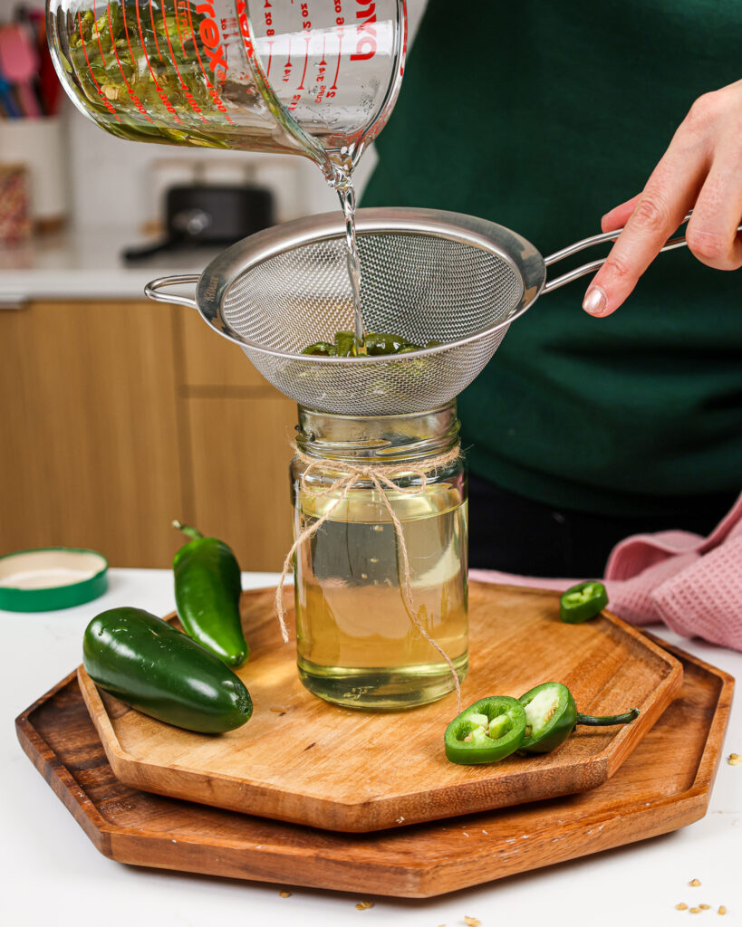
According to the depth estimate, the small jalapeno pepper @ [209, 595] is 30.3 in from the camera.
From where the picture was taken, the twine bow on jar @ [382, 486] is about 27.5 in away.
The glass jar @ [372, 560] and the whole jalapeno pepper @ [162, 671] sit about 4.0 in from each other.
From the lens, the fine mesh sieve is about 32.4 in away.
